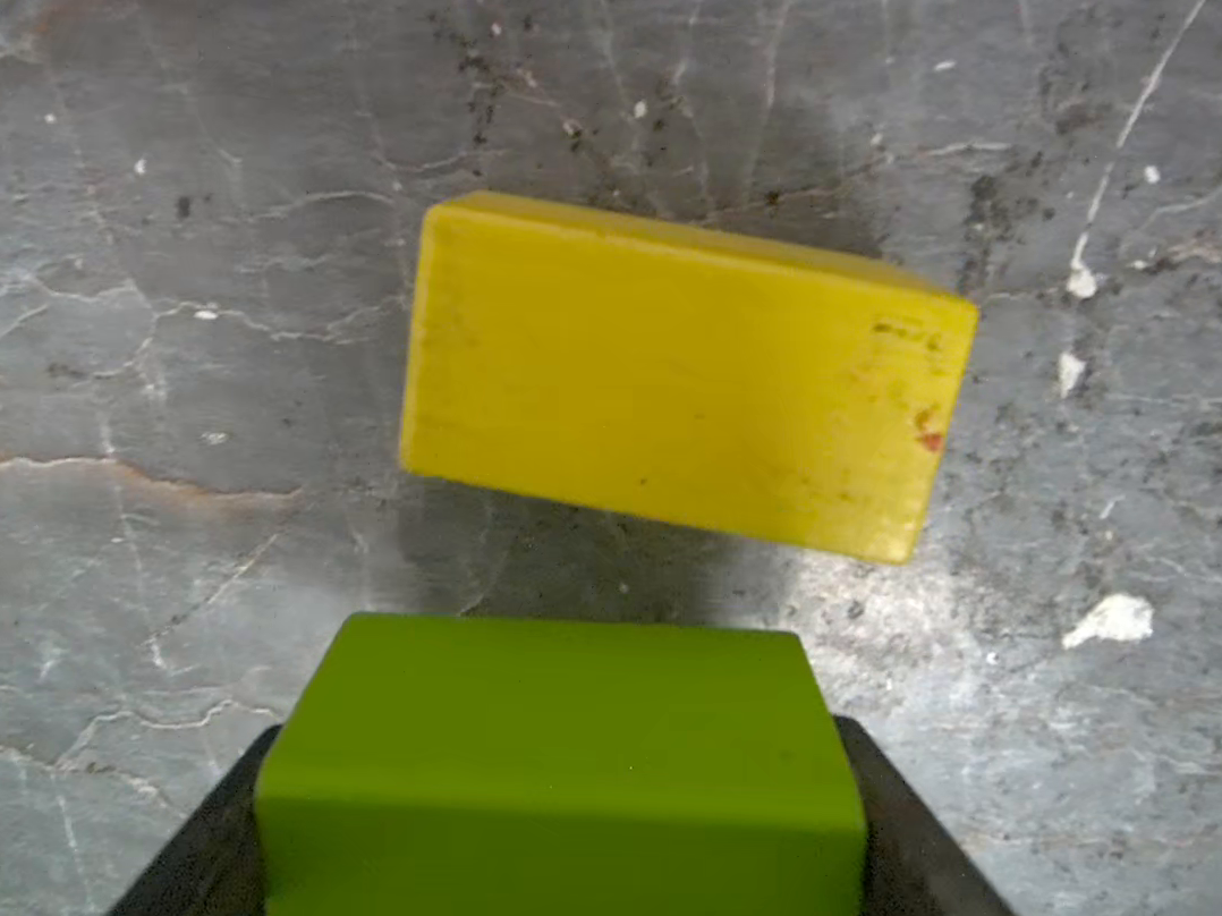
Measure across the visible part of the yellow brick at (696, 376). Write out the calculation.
True span ≈ 5.9 cm
Edges: (412, 322), (950, 425)
Apparent span = sqrt((950 - 412)^2 + (425 - 322)^2) = 548 px
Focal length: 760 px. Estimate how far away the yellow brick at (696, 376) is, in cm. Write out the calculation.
Distance = focal length * true span / apparent span = 760 * 5.9 / 548 = 8.2 cm
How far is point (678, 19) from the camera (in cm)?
10.2
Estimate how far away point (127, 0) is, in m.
0.11
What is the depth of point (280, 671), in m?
0.13
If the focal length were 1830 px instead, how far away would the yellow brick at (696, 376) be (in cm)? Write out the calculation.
Distance = focal length * true span / apparent span = 1830 * 5.9 / 548 = 19.7 cm
